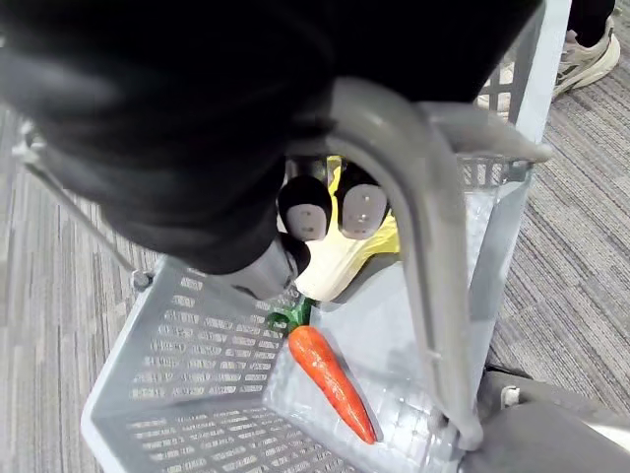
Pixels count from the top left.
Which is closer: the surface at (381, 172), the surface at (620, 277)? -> The surface at (381, 172)
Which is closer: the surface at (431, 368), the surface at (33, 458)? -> The surface at (431, 368)
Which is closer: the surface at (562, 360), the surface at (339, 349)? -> The surface at (339, 349)
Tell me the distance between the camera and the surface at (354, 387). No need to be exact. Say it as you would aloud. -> Thirty-five centimetres
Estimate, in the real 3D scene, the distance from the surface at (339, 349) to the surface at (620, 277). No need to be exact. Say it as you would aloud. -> Fifty centimetres
